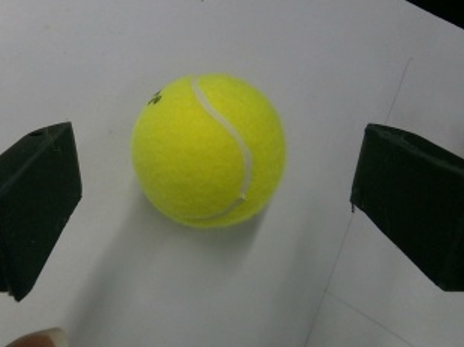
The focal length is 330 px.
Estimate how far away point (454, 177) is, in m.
0.07
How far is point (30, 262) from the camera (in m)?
0.07
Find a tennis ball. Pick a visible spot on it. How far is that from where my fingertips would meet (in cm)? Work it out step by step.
Where the fingertips would meet: at (210, 153), depth ≈ 10.8 cm
Tennis ball: at (208, 135), depth ≈ 11.2 cm
Forward = object depth - fingertip depth = 11.2 - 10.8 = 0.4 cm
Right of the fingertips ≈ 0.0 cm
Down from the fingertips ≈ -0.6 cm
Distance = √(forward² + right² + down²) = √(0.4² + 0.0² + (-0.6)²) = 0.7 cm
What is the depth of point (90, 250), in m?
0.15
